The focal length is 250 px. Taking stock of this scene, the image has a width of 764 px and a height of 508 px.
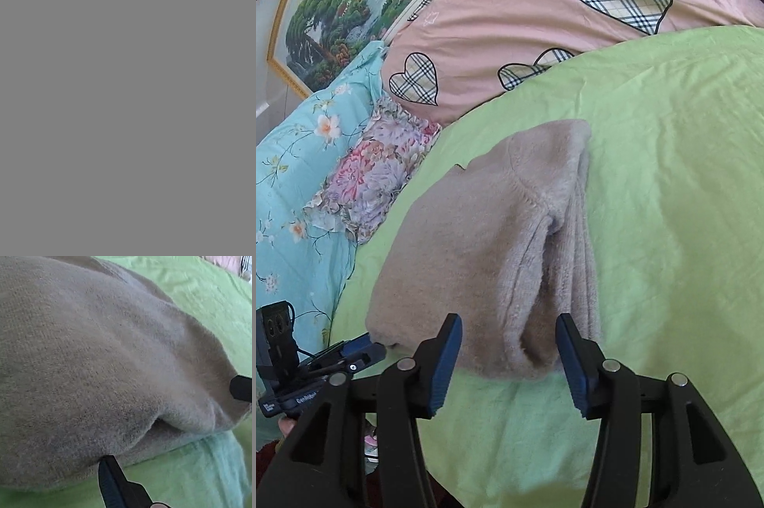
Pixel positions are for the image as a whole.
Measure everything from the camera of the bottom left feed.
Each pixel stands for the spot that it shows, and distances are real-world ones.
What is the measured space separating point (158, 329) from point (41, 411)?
138 mm

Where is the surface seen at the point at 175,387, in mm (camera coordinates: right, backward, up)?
(34, -171, -4)

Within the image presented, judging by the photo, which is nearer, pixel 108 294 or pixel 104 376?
pixel 104 376

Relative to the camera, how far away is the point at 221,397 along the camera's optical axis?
0.217 metres

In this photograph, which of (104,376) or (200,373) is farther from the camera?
(200,373)

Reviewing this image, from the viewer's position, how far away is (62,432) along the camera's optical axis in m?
0.110

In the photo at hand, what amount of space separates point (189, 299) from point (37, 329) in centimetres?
46.5

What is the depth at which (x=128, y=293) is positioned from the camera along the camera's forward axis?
22.2 centimetres

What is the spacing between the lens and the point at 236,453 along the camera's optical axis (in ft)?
0.839

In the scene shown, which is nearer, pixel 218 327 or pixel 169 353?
pixel 169 353

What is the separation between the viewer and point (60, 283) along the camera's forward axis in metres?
0.174

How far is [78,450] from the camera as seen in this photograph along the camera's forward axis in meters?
0.115

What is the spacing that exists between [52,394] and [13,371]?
0.084ft

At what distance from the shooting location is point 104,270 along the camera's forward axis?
0.912 ft

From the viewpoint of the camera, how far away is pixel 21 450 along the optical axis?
4.14 inches

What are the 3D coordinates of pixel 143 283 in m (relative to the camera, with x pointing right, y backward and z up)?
(0.029, -0.313, 0.125)

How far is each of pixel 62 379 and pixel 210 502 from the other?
163 mm
